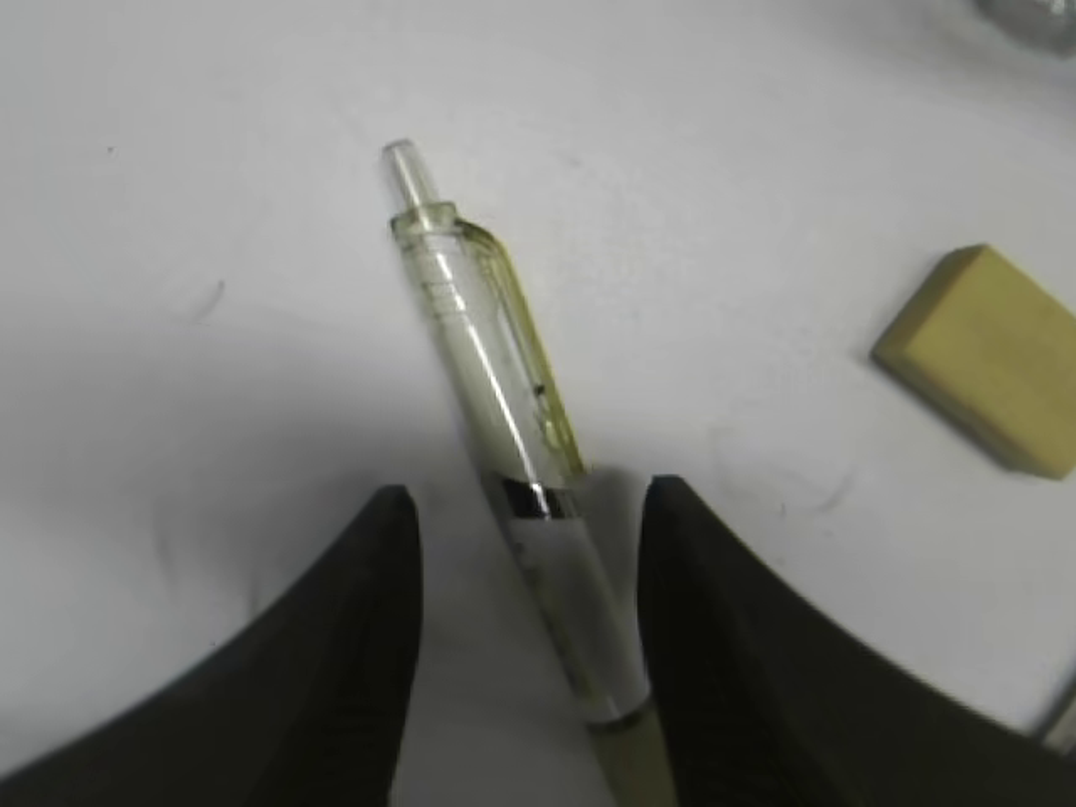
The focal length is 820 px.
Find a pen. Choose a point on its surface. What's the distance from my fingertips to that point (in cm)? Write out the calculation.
Where the fingertips would meet: at (533, 545), depth ~ 12.1 cm
Pen: at (461, 273), depth ~ 13.2 cm
Forward = object depth - fingertip depth = 13.2 - 12.1 = 1.1 cm
Right of the fingertips ~ -1.2 cm
Down from the fingertips ~ -4.1 cm
Total distance = sqrt(forward**2 + right**2 + down**2) = sqrt(1.1**2 + (-1.2)**2 + (-4.1)**2) = 4.4 cm
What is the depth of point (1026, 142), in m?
0.13
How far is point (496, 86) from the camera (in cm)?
13.3
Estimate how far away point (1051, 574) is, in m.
0.14
